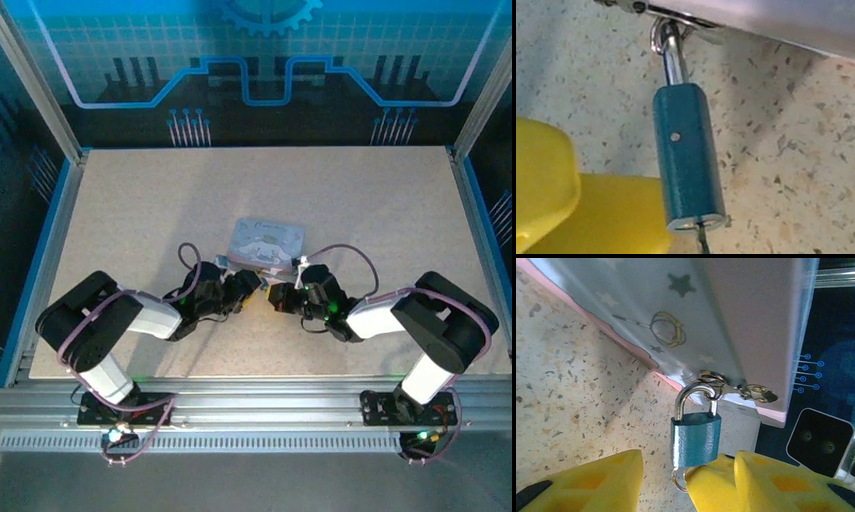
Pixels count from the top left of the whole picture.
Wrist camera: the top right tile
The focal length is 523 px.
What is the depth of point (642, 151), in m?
0.177
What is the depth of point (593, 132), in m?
0.203
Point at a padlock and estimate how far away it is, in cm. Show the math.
Pixel: (685, 152)
Edge pixels: (668, 19), (698, 229)
Apparent span = √((698 − 668)² + (229 − 19)²) = 212 px
Real span ≈ 4.0 cm
Distance = focal length × real span / apparent span = 523 × 4.0 / 212 = 9.9 cm
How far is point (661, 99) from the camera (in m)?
0.096
